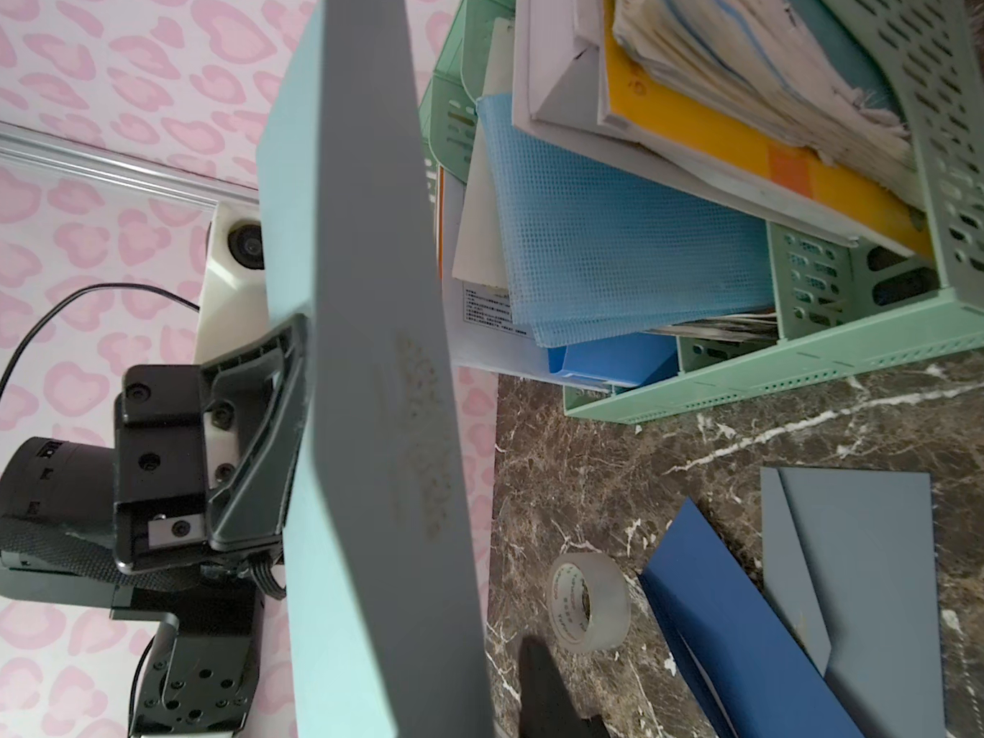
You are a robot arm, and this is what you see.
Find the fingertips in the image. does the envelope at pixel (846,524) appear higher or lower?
higher
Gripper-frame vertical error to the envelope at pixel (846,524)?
14.0 cm down
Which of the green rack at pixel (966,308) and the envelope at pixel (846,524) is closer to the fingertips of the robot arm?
the green rack
